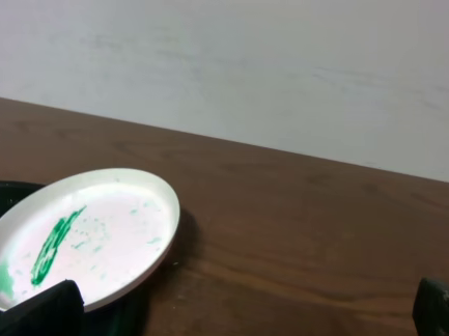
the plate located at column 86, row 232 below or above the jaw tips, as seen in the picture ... above
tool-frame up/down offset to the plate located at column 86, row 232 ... down: 4.3 inches
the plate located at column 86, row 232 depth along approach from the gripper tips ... 8.3 inches
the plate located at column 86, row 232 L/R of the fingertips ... left
